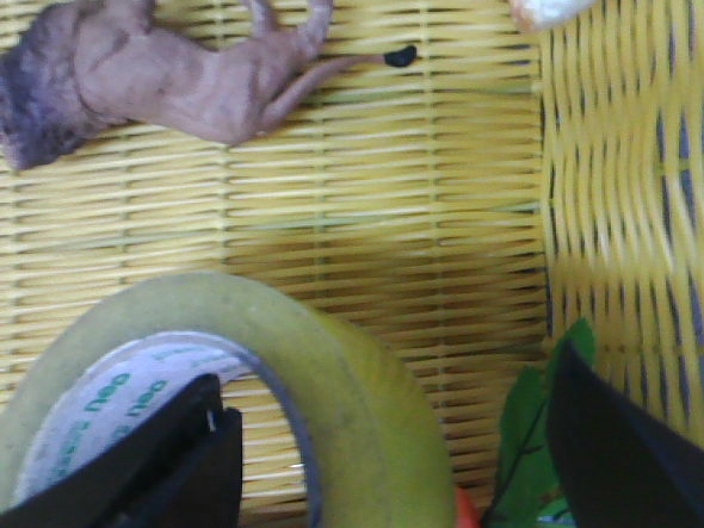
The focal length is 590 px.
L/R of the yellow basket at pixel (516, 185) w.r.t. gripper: right
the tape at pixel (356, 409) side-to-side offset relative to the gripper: left 7 mm
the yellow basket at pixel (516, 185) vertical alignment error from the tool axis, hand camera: up 21 mm
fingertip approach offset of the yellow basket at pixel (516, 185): 101 mm
